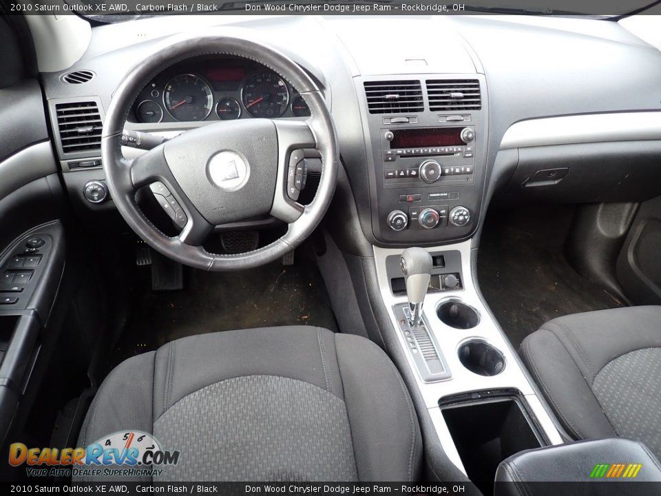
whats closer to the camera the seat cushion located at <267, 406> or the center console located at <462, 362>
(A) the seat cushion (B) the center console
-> A
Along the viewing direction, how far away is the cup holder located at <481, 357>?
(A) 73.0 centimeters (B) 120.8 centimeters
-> B
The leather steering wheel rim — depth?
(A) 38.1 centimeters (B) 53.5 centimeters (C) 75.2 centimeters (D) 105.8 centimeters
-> D
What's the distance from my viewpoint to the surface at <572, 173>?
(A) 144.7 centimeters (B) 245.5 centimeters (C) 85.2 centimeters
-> A
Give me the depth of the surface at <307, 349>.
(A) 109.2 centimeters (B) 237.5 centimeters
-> A
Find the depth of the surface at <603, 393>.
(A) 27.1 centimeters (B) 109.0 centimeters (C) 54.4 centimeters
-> B
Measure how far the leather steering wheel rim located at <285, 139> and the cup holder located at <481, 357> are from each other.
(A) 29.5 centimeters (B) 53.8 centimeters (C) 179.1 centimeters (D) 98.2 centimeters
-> B
